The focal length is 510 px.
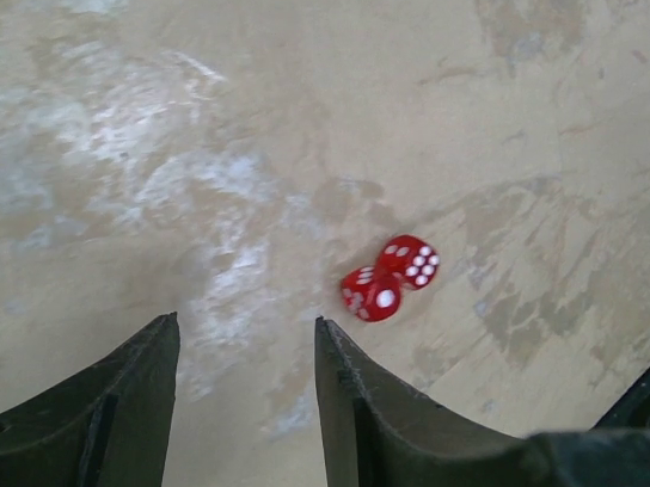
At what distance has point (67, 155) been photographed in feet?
0.506

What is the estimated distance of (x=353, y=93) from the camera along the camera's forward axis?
20.8 cm

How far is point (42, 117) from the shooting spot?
14.9cm

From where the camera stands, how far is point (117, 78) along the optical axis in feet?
0.524

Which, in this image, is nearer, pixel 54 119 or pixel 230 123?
pixel 54 119

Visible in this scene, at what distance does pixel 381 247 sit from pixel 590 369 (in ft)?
0.584

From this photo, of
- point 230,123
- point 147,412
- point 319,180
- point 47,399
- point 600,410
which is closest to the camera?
point 47,399

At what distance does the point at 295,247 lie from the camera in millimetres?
202

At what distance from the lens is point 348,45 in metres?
0.204

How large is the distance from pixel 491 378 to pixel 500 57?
0.521ft

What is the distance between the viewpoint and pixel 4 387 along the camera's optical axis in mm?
151

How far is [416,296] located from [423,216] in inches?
1.44

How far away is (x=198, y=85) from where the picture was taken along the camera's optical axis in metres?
0.174

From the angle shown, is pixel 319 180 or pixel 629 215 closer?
pixel 319 180

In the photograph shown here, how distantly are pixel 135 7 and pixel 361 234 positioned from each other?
0.394 ft

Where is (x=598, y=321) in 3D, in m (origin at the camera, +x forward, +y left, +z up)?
(0.317, -0.159, -0.046)

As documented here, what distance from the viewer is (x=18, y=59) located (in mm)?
144

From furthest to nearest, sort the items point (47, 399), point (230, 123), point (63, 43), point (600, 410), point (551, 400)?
point (600, 410) → point (551, 400) → point (230, 123) → point (63, 43) → point (47, 399)

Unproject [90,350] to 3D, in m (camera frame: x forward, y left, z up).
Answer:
(0.165, 0.079, -0.036)

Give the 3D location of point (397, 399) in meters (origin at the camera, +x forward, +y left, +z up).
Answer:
(0.090, -0.012, -0.027)

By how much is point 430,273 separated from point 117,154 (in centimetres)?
13.0

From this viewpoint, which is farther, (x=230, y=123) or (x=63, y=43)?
(x=230, y=123)

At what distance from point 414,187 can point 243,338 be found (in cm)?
9.9
